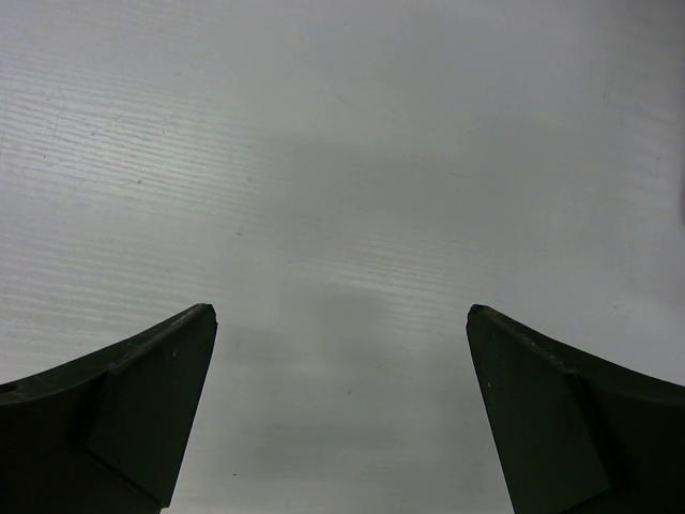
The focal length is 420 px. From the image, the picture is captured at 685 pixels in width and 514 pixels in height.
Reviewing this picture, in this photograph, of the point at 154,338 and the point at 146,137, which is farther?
the point at 146,137

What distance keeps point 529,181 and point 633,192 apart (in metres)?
0.064

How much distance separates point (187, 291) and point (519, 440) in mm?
143

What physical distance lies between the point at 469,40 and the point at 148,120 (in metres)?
0.164

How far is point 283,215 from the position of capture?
197 millimetres

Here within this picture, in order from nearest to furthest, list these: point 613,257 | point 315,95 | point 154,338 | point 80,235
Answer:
point 154,338
point 80,235
point 315,95
point 613,257

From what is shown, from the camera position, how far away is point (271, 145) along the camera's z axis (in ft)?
0.647

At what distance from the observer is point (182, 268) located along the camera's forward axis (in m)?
0.188

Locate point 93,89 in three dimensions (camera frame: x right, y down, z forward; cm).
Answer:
(-10.8, -7.3, 18.4)

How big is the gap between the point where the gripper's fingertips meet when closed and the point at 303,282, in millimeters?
51

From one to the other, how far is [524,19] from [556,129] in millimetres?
61

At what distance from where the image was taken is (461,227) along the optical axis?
212 mm

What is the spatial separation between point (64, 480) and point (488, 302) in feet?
0.616

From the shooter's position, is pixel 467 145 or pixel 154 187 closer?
pixel 154 187

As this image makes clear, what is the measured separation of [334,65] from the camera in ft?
0.670

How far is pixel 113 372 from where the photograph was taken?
0.086 metres

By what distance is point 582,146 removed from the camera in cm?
22.6

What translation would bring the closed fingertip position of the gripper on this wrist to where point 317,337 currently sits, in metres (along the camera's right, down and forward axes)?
(-0.010, 0.018, 0.048)

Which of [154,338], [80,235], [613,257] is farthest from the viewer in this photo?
[613,257]

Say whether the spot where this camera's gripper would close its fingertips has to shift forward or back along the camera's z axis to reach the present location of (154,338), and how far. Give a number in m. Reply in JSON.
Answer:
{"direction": "back", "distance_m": 0.041}

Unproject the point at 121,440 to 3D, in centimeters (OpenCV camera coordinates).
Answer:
(-4.6, 3.9, 8.9)

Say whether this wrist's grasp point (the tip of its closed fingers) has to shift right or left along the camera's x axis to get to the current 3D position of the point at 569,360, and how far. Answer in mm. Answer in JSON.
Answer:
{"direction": "right", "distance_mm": 50}

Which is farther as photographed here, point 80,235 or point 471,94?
point 471,94

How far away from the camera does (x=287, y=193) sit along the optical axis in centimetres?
19.8

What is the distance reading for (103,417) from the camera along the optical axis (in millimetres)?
82

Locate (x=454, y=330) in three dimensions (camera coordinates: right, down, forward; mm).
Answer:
(57, 37, 209)

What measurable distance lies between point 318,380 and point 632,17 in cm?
26.3
